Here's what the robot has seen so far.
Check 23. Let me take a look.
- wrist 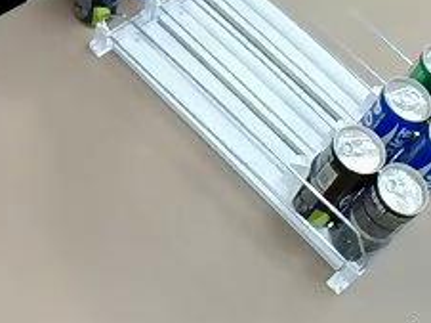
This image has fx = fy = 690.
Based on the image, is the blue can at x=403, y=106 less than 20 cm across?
yes
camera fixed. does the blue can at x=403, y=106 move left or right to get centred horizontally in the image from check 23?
left
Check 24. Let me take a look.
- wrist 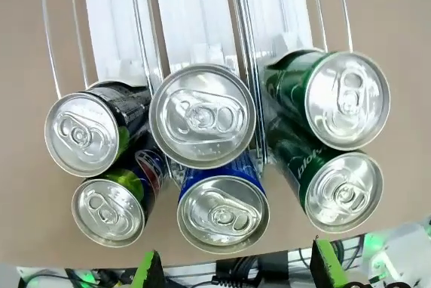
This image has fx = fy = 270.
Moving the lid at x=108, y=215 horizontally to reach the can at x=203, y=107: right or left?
right
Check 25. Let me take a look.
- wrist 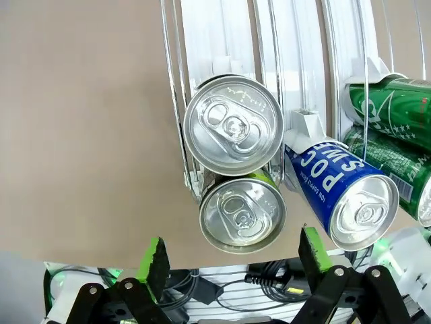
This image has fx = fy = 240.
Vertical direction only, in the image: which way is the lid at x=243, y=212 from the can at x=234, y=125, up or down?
down
